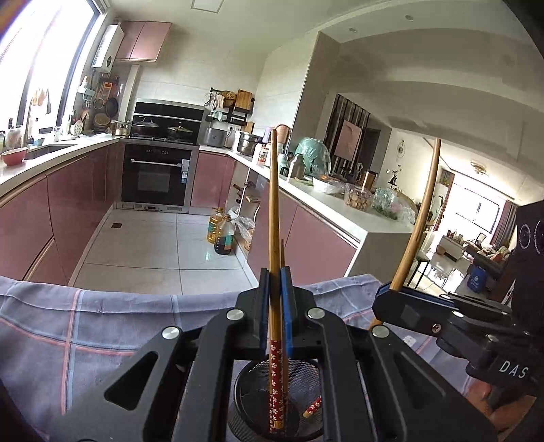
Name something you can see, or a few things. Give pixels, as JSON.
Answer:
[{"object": "black mesh holder", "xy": [254, 409]}]

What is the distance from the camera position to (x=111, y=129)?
1.72m

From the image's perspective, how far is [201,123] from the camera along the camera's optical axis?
2.30 m

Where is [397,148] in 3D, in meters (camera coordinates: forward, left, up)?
(4.098, -2.894, 1.681)

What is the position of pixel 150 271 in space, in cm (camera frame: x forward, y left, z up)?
(128.7, 88.9, -37.3)

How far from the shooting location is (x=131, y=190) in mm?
1892

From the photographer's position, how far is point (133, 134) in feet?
5.94

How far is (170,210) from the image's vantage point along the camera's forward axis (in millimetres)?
2192

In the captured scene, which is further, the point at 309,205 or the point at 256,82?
the point at 256,82

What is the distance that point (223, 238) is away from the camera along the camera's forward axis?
175.0 cm

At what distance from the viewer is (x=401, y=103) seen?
103.33 inches

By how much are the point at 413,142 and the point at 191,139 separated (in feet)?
16.68

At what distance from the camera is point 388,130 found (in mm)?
3895

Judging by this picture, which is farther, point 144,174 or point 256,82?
point 256,82

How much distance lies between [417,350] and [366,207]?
73.9 cm

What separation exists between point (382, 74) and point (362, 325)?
110.33 inches

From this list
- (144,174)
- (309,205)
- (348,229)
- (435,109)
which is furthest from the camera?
(435,109)

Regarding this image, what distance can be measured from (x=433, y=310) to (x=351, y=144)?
403.0 cm
